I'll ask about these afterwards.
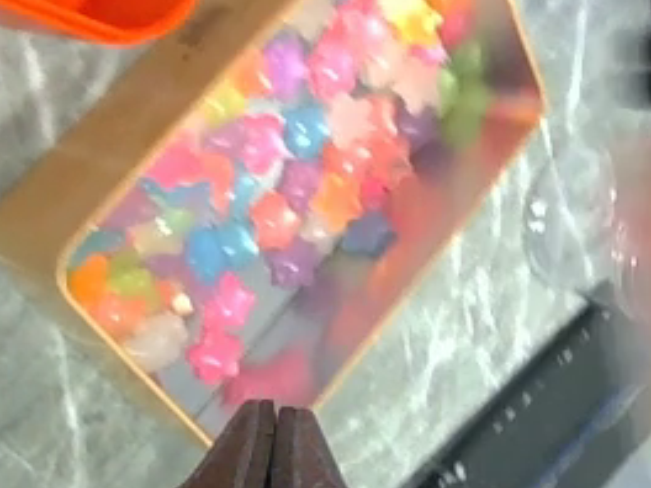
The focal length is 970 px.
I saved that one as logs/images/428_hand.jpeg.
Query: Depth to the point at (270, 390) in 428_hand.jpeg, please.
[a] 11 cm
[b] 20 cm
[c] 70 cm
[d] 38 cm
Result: d
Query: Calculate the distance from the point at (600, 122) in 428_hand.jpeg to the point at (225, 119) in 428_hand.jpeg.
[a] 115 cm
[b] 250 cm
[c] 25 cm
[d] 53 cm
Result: c
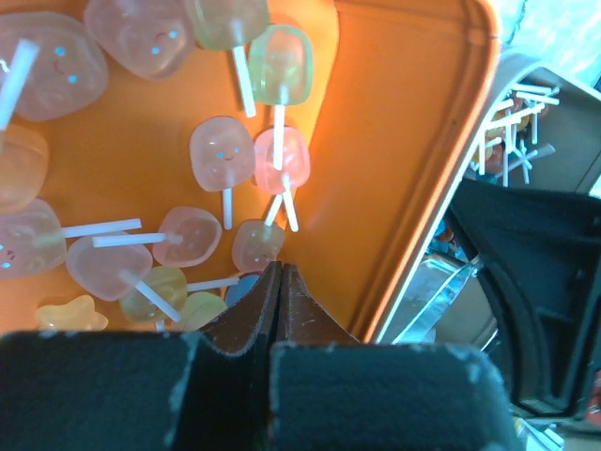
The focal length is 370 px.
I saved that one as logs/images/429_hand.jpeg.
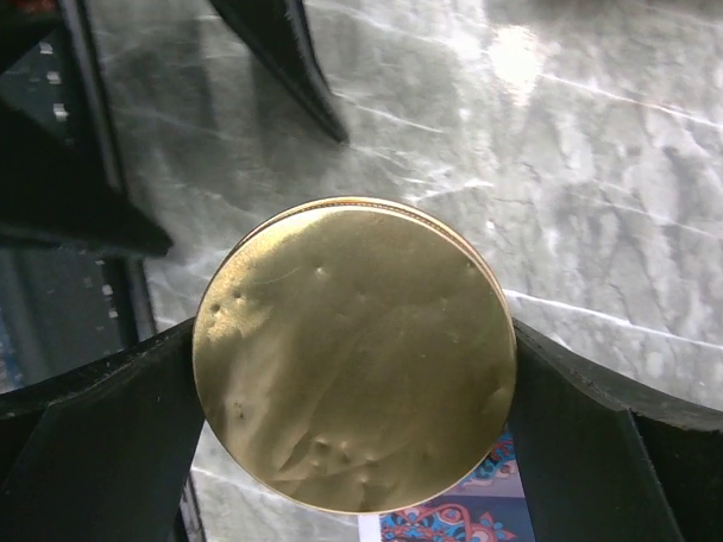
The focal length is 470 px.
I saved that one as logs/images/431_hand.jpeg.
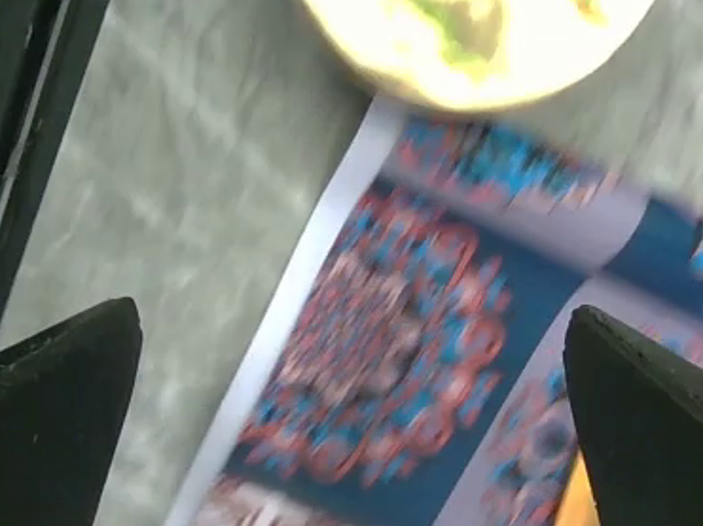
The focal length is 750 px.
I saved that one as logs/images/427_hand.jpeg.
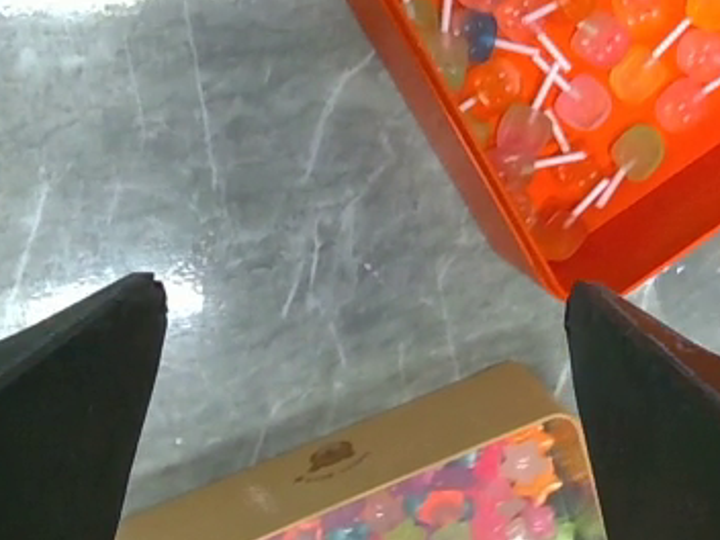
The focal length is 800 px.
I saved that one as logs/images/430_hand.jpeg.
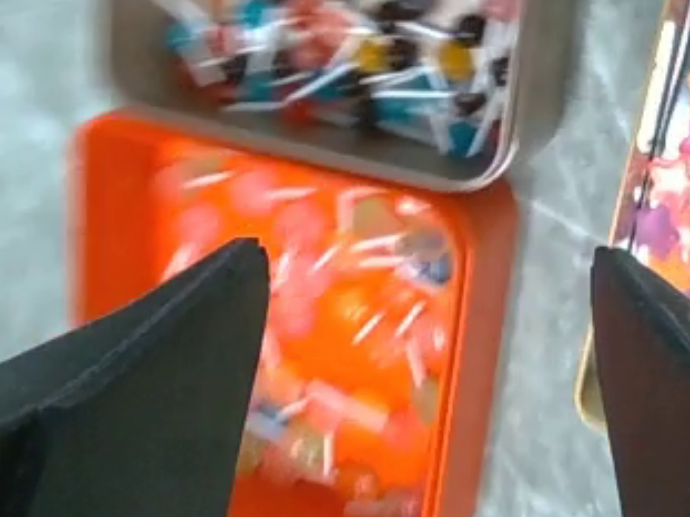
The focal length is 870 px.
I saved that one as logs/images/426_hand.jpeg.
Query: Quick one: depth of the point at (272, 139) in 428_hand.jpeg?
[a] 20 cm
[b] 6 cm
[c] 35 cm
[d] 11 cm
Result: c
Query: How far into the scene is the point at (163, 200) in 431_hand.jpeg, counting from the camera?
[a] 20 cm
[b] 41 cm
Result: a
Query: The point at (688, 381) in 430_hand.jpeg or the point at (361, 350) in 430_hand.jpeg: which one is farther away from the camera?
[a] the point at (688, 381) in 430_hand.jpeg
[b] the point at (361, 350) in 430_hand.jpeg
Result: b
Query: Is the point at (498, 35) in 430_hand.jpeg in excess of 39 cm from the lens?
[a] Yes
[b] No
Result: b
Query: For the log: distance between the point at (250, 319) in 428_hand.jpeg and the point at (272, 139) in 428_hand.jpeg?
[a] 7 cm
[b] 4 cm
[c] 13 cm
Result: a
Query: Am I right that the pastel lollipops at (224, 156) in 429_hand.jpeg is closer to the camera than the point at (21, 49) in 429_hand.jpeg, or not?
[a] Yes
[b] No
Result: b
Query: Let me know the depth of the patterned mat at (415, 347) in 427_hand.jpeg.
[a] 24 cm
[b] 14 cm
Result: a
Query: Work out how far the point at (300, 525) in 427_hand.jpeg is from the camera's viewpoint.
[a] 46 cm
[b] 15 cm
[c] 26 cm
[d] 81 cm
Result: c
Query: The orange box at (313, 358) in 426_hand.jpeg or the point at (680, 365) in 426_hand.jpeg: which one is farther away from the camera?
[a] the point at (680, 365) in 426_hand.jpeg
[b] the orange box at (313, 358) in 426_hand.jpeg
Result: b
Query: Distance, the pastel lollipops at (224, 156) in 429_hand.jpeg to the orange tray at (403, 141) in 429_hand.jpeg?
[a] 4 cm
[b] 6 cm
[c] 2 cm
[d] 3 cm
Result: b
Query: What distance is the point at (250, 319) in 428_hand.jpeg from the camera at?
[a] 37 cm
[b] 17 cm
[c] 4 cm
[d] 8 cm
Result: a
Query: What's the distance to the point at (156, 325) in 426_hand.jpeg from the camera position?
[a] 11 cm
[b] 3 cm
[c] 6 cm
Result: a
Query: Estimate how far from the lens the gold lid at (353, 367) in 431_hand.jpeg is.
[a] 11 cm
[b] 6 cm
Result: a
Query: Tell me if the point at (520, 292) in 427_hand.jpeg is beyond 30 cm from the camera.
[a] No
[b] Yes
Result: a
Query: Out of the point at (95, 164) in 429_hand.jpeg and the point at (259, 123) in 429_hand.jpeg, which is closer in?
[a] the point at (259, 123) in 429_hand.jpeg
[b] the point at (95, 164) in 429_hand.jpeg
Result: b
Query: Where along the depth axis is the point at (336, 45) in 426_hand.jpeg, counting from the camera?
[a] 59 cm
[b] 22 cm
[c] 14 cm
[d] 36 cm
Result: d
